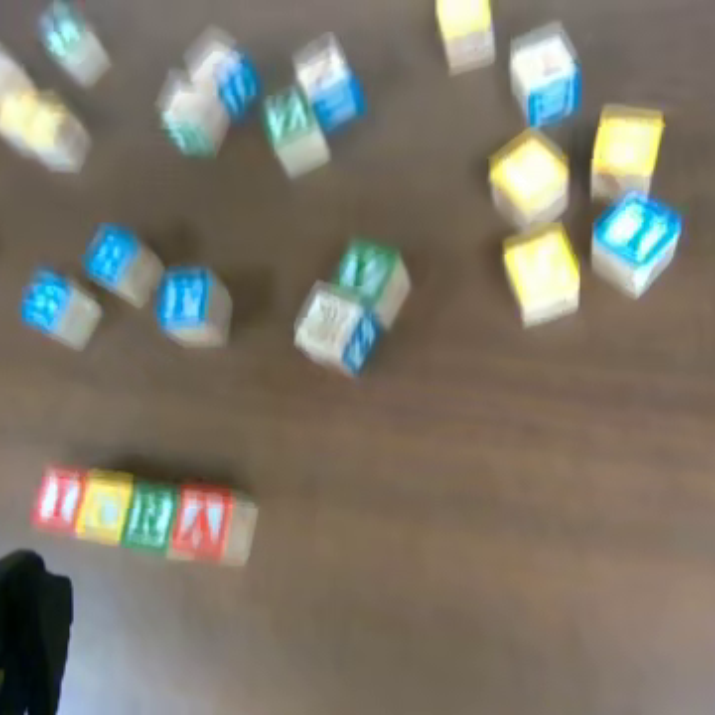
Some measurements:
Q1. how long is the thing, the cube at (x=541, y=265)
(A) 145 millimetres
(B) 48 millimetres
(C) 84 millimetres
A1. B

